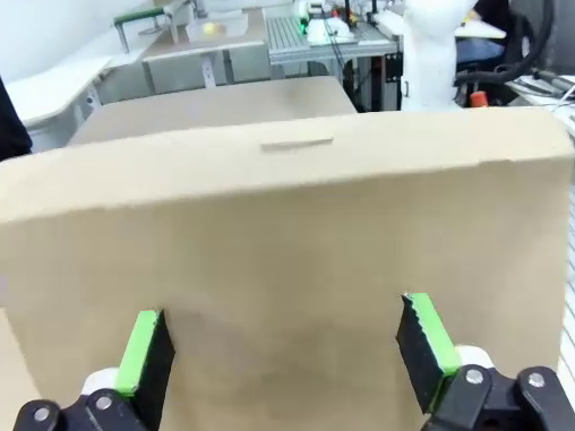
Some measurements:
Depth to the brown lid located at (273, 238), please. approximately 12.6 cm
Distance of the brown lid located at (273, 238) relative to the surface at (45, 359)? approximately 9.7 cm
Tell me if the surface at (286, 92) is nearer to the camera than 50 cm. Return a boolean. false
